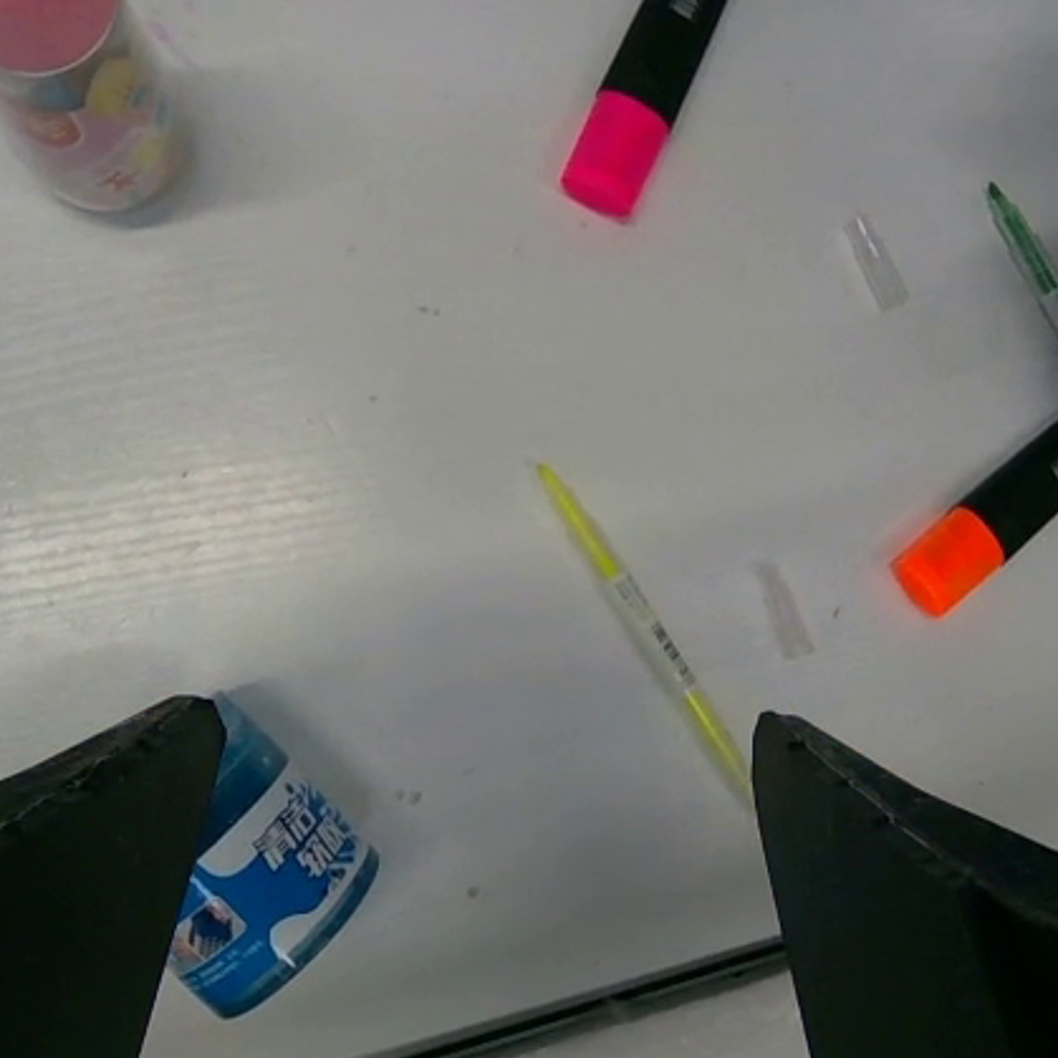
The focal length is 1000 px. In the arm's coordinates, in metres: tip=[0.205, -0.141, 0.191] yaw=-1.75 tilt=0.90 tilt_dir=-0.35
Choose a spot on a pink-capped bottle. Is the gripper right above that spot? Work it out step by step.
Pink-capped bottle: pixel (69, 69)
Spot straight below the gripper: (389, 663)
Gap right in the image ≈ -0.081 m
Gap up in the image ≈ 0.139 m
Image right, in the arm's axes = (cos(yaw), sin(yaw)) = (cos(-1.75), sin(-1.75)) = (-0.178, -0.984)
Image up, in the arm's axes = (-sin(yaw), cos(yaw)) = (0.984, -0.178)
Move = gap right × image right + gap up × image up = -0.081 × (-0.178, -0.984) + 0.139 × (0.984, -0.178) = (0.151, 0.055) m
New position = tip + move = (0.205, -0.141) + (0.151, 0.055) = (0.356, -0.086) m
Length of the move = √(0.151² + 0.055²) = 0.161 m
Lined up (within 0.02 m)? 0.161 ≥ 0.02, so no
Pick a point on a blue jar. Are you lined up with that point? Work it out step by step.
Blue jar: pixel (286, 869)
Spot straight below the gripper: (389, 663)
Gap right in the image ≈ -0.031 m
Gap up in the image ≈ -0.052 m
Image right, in the arm's axes = (cos(yaw), sin(yaw)) = (cos(-1.75), sin(-1.75)) = (-0.178, -0.984)
Image up, in the arm's axes = (-sin(yaw), cos(yaw)) = (0.984, -0.178)
Move = gap right × image right + gap up × image up = -0.031 × (-0.178, -0.984) + (-0.052) × (0.984, -0.178) = (-0.046, 0.040) m
New position = tip + move = (0.205, -0.141) + (-0.046, 0.040) = (0.159, -0.101) m
Length of the move = √((-0.046)² + 0.040²) = 0.061 m
Lined up (within 0.02 m)? 0.061 ≥ 0.02, so no
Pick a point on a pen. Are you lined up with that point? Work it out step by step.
Pen: pixel (589, 541)
Spot straight below the gripper: (389, 663)
Gap right in the image ≈ 0.066 m
Gap up in the image ≈ 0.041 m
Image right, in the arm's axes = (cos(yaw), sin(yaw)) = (cos(-1.75), sin(-1.75)) = (-0.178, -0.984)
Image up, in the arm's axes = (-sin(yaw), cos(yaw)) = (0.984, -0.178)
Move = gap right × image right + gap up × image up = 0.066 × (-0.178, -0.984) + 0.041 × (0.984, -0.178) = (0.029, -0.072) m
New position = tip + move = (0.205, -0.141) + (0.029, -0.072) = (0.234, -0.213) m
Length of the move = √(0.029² + (-0.072)²) = 0.078 m
Lined up (within 0.02 m)? 0.078 ≥ 0.02, so no
